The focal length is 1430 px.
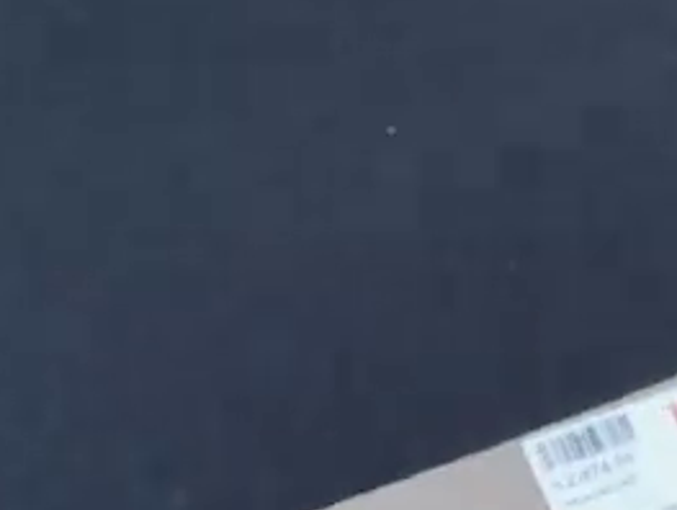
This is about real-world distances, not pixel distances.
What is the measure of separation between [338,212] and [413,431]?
7.7 cm

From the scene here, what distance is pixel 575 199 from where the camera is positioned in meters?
0.464

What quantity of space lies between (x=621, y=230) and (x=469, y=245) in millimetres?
53

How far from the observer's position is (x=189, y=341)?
16.78 inches

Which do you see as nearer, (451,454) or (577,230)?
(451,454)

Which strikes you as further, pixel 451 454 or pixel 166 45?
pixel 166 45

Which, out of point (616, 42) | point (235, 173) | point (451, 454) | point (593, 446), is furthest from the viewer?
point (616, 42)

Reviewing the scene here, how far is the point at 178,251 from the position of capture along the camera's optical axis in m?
0.440

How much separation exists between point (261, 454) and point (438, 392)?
0.187 feet

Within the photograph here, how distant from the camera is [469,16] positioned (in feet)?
1.631

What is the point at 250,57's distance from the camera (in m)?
0.478

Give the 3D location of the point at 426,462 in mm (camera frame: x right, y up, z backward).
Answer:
(26, -61, -415)

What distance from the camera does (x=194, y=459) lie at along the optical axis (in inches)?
16.07

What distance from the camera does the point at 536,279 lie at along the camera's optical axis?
0.448 m

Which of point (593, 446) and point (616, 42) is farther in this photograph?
point (616, 42)

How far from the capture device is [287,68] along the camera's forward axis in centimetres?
47.8

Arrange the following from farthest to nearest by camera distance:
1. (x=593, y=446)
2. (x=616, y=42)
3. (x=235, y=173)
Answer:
(x=616, y=42)
(x=235, y=173)
(x=593, y=446)

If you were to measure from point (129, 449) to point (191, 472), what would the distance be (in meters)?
0.019

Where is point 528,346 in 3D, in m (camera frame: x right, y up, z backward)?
(0.059, -0.028, -0.436)

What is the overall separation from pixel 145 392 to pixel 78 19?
143mm

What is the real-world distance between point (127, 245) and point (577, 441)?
170mm

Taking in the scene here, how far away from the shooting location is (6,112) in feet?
1.508

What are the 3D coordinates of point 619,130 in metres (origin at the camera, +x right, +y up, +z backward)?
(0.097, 0.044, -0.480)
